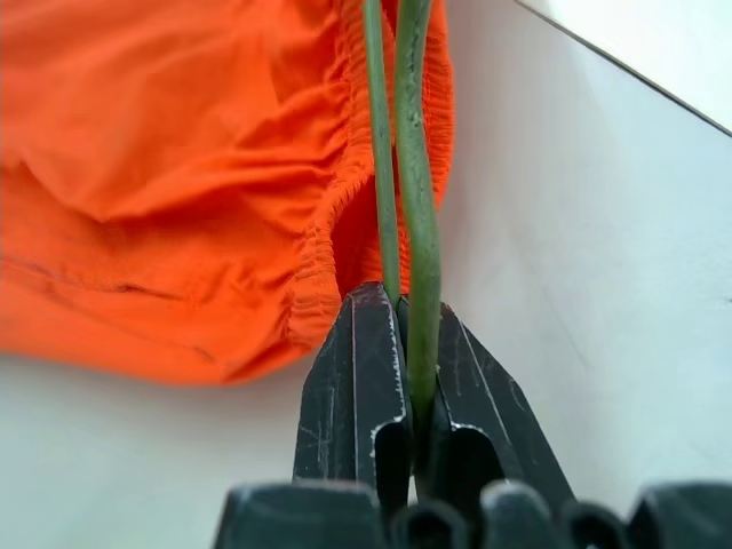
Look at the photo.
What's the range from the camera to the spot at 407,68 in centimeters? Reply in plain English.
=> In this image, the depth of the spot at 407,68 is roughly 6 cm.
What is the true 3D distance from the spot at 121,318 to the spot at 169,33 in centimeters? Reply in plain English.
=> The distance of the spot at 121,318 from the spot at 169,33 is about 11 cm.
The spot at 262,114 and the spot at 407,68: distance in centimeters? Reply in plain English.
=> The spot at 262,114 and the spot at 407,68 sit about 10 cm from each other.
Can you measure the spot at 209,255 to the spot at 240,209 in centimeters? Reply in plain English.
=> Measured in 3D, the distance from the spot at 209,255 to the spot at 240,209 is 2 cm.
How far does the camera sit from the spot at 111,121 in centimeters? Reply in plain English.
=> In camera coordinates, the spot at 111,121 has a depth of 17 cm.
